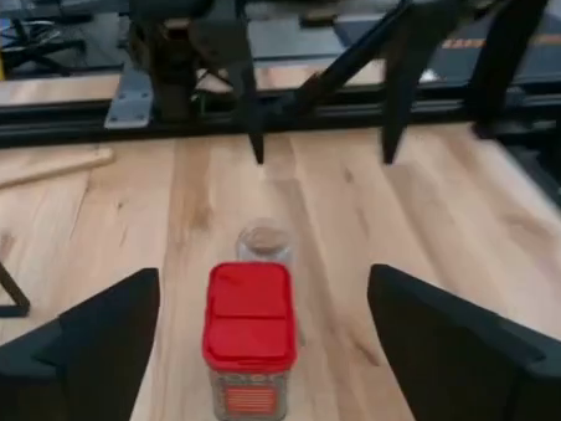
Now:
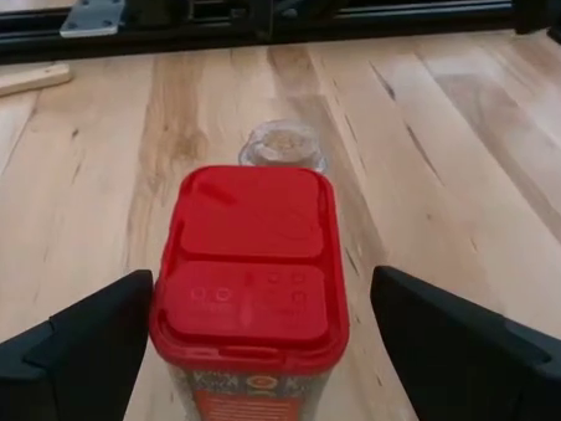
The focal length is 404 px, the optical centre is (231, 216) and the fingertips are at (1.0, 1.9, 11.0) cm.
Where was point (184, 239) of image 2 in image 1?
[215, 307]
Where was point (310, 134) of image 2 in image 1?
[283, 228]
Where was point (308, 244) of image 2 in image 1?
[278, 308]
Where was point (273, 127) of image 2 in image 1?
[258, 224]
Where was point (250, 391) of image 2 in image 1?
[251, 383]
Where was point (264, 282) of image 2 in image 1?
[256, 329]
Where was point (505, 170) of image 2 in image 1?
[420, 245]
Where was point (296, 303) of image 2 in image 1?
[271, 338]
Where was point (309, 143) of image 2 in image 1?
[282, 235]
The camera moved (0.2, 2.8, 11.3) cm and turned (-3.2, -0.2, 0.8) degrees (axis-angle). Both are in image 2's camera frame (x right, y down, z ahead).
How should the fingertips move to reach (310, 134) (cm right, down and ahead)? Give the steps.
In image 1: (283, 228)
Lens distortion: small
Corrected for the turn = (283, 228) rotated by (3.2, 0.2, -0.8) degrees = (284, 205)
Disparity in y = 205 − 134 = 71 px
Pixels from centre = 205 − 216 = -11 px
Depth = (focal length × move down − pixels from centre × move ahead) / disparity = (404 × 2.8 − (-11) × 11.3) / 71 = (1131.2 − (-124.3)) / 71 = 1255.5 / 71 = 17.7 cm
Right of the camera = (x − centre x) × depth / focal length = (310 − 231) × 17.7 / 404 = 3.5 cm
Down from the camera = (y − centre y) × depth / focal length = (134 − 216) × 17.7 / 404 = -3.6 cm
Offset = (right, down, depth) − fingertips = (3.5, -3.6, 17.7) − (1.0, 1.9, 11.0) = (2.5, -5.5, 6.7) cm
Between the fingers? no
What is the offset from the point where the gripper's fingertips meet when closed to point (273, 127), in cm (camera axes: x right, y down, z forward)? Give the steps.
In image 1: (258, 224)
Lens distortion: small
Corrected for the turn = (258, 224) rotated by (3.2, 0.2, -0.8) degrees = (259, 201)
Disparity in y = 201 − 127 = 74 px
Pixels from centre = 201 − 216 = -15 px
Depth = (focal length × move down − pixels from centre × move ahead) / disparity = (404 × 2.8 − (-15) × 11.3) / 74 = (1131.2 − (-169.5)) / 74 = 1300.7 / 74 = 17.6 cm
Right of the camera = (x − centre x) × depth / focal length = (273 − 231) × 17.6 / 404 = 1.8 cm
Down from the camera = (y − centre y) × depth / focal length = (127 − 216) × 17.6 / 404 = -3.9 cm
Offset = (right, down, depth) − fingertips = (1.8, -3.9, 17.6) − (1.0, 1.9, 11.0) = (0.8, -5.8, 6.6) cm
Between the fingers? no
